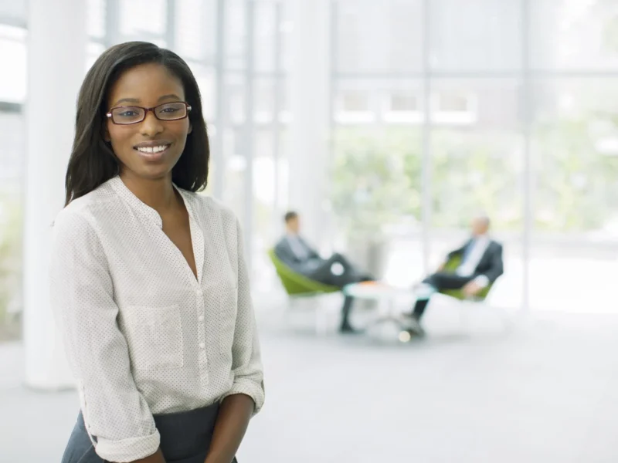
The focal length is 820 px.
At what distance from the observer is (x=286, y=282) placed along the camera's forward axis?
30.1ft

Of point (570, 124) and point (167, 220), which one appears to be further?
point (570, 124)

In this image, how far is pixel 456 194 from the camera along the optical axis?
12.0m

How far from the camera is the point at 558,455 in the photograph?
4816 mm

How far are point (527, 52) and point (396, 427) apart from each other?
7.57 metres

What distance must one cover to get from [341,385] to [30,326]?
97.6 inches

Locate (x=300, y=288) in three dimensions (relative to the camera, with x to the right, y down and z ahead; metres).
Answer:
(-0.09, 0.63, 9.12)

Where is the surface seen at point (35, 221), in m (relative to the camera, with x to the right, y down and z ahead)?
(-2.06, -0.08, 6.16)

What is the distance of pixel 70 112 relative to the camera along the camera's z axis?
613 centimetres

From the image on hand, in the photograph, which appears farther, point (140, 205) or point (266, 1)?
point (266, 1)

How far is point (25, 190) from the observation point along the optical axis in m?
6.19

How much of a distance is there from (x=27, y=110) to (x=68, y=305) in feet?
16.9

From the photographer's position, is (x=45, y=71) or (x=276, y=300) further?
(x=276, y=300)

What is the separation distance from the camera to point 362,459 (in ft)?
15.5

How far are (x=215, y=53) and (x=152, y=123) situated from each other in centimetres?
995

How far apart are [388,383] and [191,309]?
5.49 m

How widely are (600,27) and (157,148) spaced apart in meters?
10.9

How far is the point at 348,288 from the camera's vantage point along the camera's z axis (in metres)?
8.68

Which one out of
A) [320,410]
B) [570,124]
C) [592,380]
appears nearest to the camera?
[320,410]

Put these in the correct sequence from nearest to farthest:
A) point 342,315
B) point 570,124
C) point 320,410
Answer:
point 320,410 < point 342,315 < point 570,124

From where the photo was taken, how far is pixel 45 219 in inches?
242

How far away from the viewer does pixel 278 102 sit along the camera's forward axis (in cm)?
1224

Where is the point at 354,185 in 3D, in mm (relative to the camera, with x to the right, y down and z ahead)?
(708, -708, 12570)
